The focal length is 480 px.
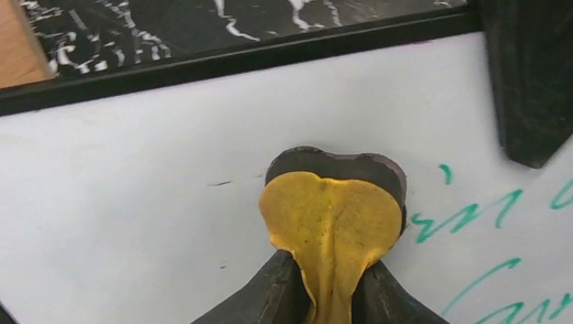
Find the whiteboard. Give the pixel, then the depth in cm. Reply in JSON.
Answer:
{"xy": [96, 213], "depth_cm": 13.9}

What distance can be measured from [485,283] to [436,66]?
8.3cm

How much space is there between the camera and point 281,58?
11.6 centimetres

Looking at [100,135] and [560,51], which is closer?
[560,51]

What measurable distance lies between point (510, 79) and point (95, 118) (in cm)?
10.1

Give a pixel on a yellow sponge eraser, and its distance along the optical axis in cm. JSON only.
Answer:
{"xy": [333, 213], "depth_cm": 11.3}

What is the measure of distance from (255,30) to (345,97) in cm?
18.9

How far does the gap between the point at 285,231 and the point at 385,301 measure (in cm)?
3.1

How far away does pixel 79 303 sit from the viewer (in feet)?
0.515

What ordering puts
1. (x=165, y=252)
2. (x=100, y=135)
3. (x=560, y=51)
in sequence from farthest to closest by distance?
(x=165, y=252) → (x=100, y=135) → (x=560, y=51)

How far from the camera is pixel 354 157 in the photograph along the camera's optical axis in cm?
12.1

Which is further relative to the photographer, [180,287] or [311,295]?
[180,287]

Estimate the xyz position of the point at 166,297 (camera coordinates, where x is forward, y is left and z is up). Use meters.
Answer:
(0.157, 0.039, -0.044)

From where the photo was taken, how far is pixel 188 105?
122mm

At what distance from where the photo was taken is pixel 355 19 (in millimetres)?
284

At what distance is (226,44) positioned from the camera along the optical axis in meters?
0.297

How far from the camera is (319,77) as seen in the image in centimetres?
11.8

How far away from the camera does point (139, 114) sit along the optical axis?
124mm

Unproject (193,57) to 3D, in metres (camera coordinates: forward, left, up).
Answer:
(0.117, 0.022, 0.024)
